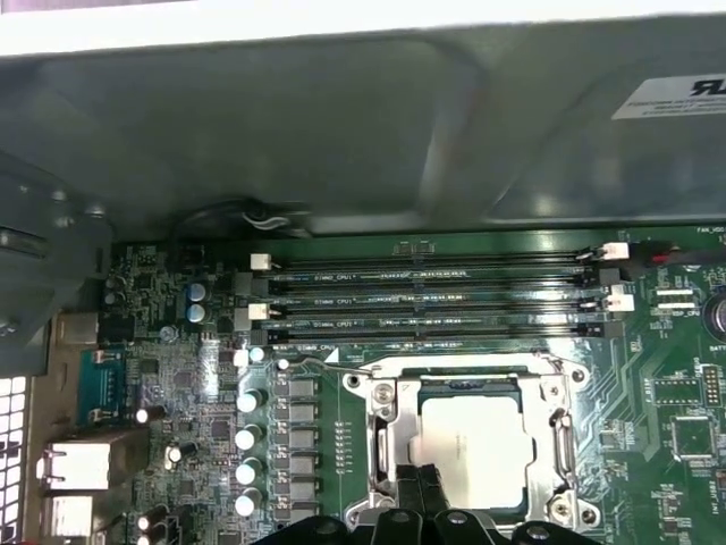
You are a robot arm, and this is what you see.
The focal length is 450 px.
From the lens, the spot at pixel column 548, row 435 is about 178 mm away.
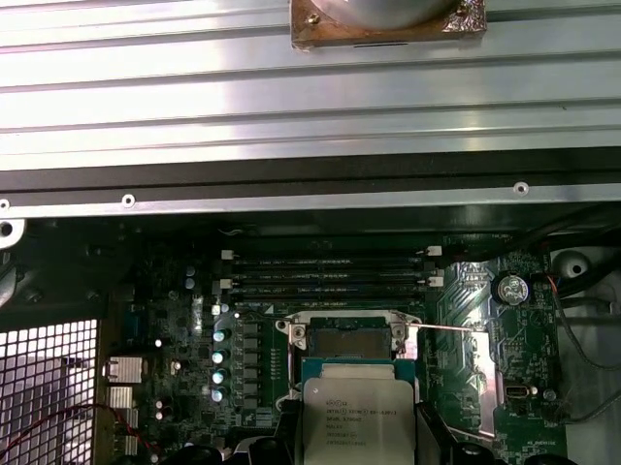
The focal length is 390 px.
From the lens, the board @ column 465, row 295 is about 268 mm away.
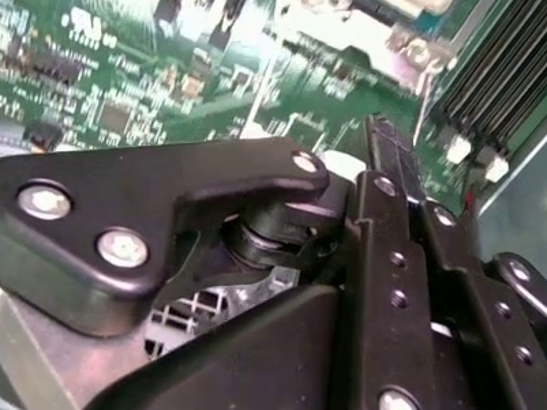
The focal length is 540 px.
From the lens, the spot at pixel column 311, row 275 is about 117 mm away.
